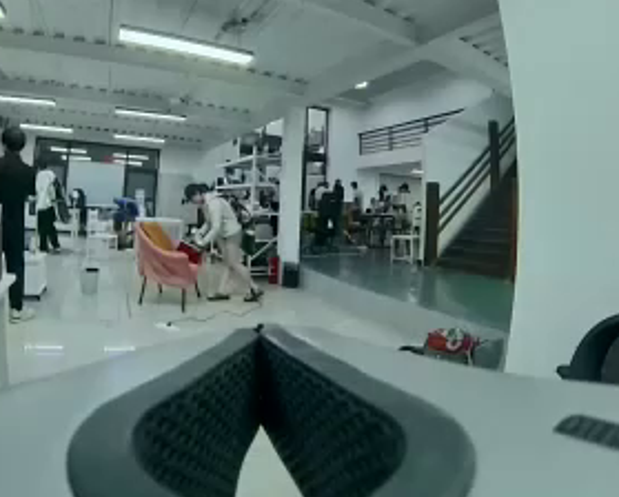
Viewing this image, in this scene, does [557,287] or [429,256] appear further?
[429,256]

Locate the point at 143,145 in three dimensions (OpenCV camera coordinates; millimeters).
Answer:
(-2747, -1635, 4902)

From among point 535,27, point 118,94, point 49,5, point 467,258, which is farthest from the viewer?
point 467,258

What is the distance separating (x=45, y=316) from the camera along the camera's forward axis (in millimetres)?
2512

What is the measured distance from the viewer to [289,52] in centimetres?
332.3

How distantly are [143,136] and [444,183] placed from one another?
4.962 m

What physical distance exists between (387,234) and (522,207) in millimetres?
5051

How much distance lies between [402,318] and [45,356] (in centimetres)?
296.8

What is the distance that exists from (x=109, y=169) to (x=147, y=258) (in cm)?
245.6

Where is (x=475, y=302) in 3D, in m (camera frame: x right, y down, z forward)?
(1.607, 0.567, 3.243)

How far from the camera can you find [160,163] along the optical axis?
5.070 m

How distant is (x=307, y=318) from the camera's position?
3.550m

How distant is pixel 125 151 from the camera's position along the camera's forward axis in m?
4.738

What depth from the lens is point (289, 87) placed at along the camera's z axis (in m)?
4.184

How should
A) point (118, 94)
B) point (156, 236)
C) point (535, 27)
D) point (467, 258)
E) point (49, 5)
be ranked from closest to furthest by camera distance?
point (535, 27), point (49, 5), point (156, 236), point (118, 94), point (467, 258)

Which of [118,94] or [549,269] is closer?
[549,269]

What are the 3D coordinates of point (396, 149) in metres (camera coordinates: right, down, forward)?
(1.708, -1.845, 6.267)

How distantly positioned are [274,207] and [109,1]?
362.7cm

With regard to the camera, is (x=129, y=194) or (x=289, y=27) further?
(x=129, y=194)

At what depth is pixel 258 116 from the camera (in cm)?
490.7

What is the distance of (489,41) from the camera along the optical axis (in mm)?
2868

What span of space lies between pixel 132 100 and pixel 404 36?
12.834 feet

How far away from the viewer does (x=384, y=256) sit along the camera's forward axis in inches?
241.03
